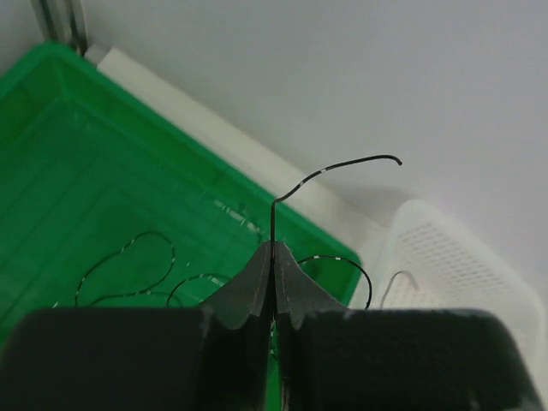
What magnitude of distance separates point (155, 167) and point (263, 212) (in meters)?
0.128

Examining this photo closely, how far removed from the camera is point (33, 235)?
319 millimetres

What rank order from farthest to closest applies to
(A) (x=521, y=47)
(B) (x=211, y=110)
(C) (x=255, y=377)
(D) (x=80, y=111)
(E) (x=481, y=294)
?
(E) (x=481, y=294)
(B) (x=211, y=110)
(D) (x=80, y=111)
(A) (x=521, y=47)
(C) (x=255, y=377)

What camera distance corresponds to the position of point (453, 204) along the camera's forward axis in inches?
13.89

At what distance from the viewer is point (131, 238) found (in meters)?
0.350

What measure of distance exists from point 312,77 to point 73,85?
9.16 inches

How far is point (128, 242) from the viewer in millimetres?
348

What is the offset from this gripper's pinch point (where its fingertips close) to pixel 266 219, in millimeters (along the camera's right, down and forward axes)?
(2, -9, 235)

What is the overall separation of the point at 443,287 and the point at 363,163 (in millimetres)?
244

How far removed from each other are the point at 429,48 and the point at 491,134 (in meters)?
0.091

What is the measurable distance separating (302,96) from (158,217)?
195mm

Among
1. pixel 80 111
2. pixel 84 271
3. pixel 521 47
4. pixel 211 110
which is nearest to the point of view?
pixel 521 47

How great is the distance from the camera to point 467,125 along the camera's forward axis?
0.256 metres

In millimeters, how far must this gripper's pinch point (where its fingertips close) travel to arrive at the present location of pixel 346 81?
186

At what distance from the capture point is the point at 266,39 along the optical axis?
26.9cm

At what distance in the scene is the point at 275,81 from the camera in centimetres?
30.8

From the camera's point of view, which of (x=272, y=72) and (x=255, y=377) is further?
(x=272, y=72)

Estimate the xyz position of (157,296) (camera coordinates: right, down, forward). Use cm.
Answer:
(-11.1, 8.7, 34.8)

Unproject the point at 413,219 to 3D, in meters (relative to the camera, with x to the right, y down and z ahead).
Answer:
(0.170, 0.008, 0.383)

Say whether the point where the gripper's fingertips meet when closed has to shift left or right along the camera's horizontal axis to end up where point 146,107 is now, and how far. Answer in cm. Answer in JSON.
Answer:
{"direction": "left", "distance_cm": 11.3}

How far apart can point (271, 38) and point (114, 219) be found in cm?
23.1

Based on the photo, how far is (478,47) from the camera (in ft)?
0.660

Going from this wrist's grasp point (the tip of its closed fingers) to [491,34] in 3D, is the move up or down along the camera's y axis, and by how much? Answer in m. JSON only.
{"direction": "up", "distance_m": 0.121}

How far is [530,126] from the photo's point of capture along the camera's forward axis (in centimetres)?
23.2

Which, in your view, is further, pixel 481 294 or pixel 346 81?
pixel 481 294

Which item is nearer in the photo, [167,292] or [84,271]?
[84,271]

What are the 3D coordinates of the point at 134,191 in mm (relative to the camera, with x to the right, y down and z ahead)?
(-139, -22, 360)
